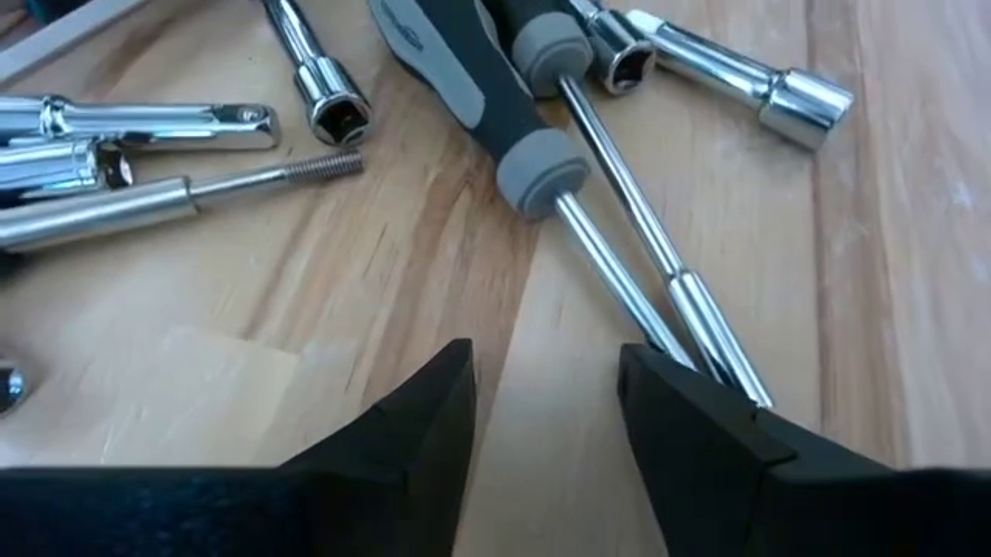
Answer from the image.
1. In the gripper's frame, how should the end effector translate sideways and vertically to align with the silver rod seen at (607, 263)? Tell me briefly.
You'd move 0.5 in right and 0.8 in up.
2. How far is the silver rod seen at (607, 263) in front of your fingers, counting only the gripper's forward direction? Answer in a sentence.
The gripper's remaining advance to be level with the silver rod seen at (607, 263) is 0.3 in.
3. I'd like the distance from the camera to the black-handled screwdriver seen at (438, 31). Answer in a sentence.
In this image, the depth of the black-handled screwdriver seen at (438, 31) is roughly 4.5 in.
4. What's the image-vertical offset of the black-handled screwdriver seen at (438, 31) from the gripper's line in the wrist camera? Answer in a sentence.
The gripper's vertical error to the black-handled screwdriver seen at (438, 31), expressed in its own frame, is 2.7 in up.
